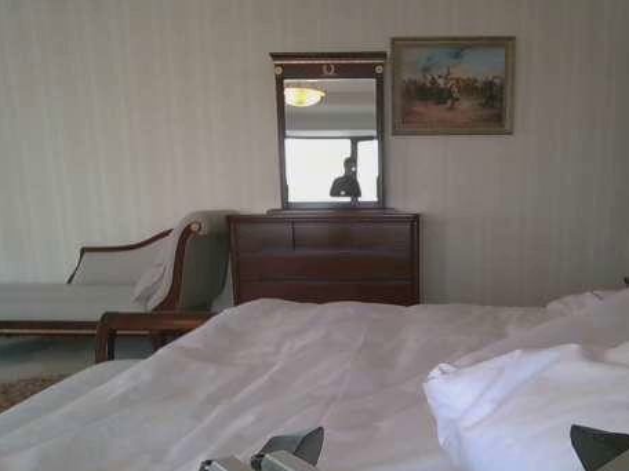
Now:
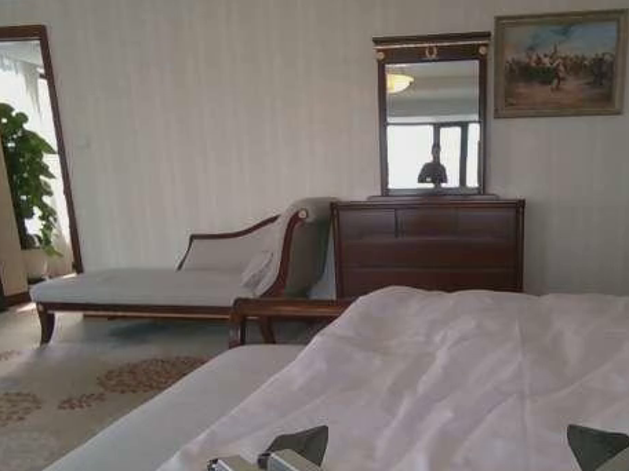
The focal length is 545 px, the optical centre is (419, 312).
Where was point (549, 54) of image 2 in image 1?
[443, 75]
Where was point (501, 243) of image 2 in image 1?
[399, 255]
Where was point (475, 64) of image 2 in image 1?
[372, 82]
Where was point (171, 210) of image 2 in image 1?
[61, 221]
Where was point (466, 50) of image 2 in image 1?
[363, 68]
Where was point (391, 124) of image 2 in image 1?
[289, 138]
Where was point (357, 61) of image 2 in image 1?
[256, 75]
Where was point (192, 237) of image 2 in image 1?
[83, 250]
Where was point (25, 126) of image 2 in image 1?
out of view
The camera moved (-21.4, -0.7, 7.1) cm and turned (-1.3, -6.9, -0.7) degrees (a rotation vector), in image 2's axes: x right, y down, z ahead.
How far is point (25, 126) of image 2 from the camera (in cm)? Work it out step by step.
In image 1: out of view, so can't triangulate
Estimated depth: about 472.6 cm
